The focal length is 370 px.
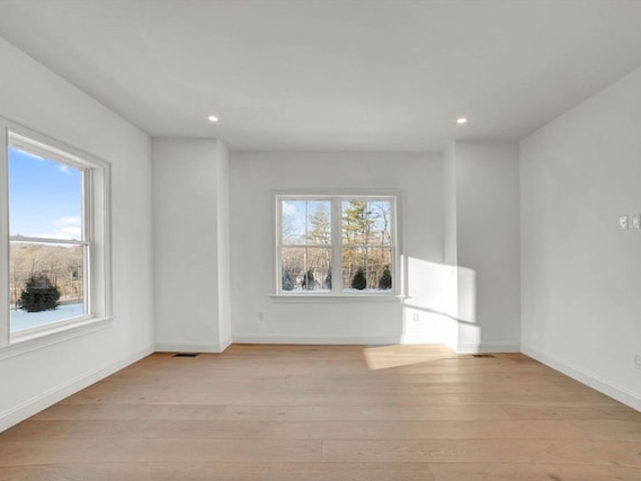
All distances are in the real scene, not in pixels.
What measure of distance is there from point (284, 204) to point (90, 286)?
8.35 feet

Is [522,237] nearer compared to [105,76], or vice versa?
[105,76]

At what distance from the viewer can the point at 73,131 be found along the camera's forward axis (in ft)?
10.9

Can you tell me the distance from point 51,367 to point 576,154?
202 inches

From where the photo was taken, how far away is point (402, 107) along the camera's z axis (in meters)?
3.58

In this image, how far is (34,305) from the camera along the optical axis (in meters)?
3.06

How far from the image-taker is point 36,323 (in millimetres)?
3052

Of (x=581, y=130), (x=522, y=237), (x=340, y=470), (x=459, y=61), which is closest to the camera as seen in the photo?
(x=340, y=470)

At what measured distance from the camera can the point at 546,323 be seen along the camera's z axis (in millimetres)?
4069

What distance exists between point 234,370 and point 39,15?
333 centimetres

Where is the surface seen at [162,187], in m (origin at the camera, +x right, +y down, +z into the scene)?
(-1.99, -0.67, 4.68)

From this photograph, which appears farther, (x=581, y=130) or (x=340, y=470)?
(x=581, y=130)

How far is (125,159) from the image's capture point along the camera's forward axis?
411cm

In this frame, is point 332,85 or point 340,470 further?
point 332,85

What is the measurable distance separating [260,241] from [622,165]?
4031 mm

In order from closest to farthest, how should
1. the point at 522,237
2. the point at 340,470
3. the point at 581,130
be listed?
the point at 340,470 < the point at 581,130 < the point at 522,237

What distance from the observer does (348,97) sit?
11.0 feet

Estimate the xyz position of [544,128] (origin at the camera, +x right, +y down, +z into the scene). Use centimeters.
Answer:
(254, -126, 407)

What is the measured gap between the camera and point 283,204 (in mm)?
5247

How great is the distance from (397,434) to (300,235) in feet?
10.4

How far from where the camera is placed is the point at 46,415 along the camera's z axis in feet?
9.42

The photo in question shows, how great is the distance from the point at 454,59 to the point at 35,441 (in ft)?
13.0

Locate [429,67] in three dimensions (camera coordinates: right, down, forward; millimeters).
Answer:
(852, -1349, 2818)
